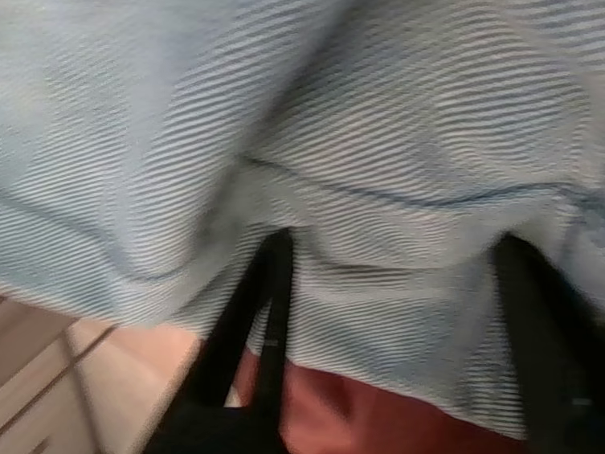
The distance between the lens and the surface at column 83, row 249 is 13.3 centimetres.
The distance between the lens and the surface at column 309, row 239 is 11.1 centimetres.
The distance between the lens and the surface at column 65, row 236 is 13.5 centimetres.
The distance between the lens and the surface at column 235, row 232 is 12.0 centimetres.
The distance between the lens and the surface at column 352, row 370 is 12.3 centimetres.
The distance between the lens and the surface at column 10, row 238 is 14.1 centimetres.
